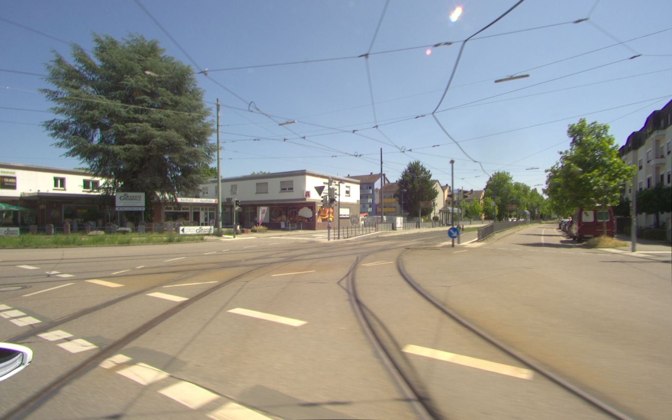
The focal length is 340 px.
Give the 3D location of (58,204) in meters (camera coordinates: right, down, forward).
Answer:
(-28.78, -1.14, 35.58)

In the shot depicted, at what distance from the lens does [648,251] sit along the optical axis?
1654cm

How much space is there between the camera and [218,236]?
29.7 metres

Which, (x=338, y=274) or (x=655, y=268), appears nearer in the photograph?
(x=338, y=274)

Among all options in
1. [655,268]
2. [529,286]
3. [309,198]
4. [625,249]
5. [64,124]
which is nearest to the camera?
[529,286]

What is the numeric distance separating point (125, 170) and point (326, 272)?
102ft

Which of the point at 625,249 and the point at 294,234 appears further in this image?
the point at 294,234

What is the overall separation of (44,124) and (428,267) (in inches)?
1432

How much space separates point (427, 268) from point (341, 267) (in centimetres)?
270

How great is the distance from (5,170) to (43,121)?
425 inches

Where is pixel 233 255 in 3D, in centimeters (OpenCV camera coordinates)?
(-430, 158, 1433)

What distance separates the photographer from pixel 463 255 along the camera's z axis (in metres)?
14.5

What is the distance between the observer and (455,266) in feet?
37.2

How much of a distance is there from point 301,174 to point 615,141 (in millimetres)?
29777

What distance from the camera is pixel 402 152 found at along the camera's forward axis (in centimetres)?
2125

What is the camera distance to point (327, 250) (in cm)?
1673

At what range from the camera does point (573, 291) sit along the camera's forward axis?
7.35 meters

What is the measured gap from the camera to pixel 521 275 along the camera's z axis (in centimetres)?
947

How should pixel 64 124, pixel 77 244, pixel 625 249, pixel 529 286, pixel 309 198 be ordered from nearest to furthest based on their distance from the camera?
pixel 529 286 < pixel 625 249 < pixel 77 244 < pixel 64 124 < pixel 309 198

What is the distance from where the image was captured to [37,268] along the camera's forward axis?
9.57m

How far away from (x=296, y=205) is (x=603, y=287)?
3830 cm

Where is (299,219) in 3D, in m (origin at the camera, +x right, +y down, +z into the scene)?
(-4.81, 0.36, 44.07)

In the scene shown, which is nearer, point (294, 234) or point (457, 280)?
point (457, 280)
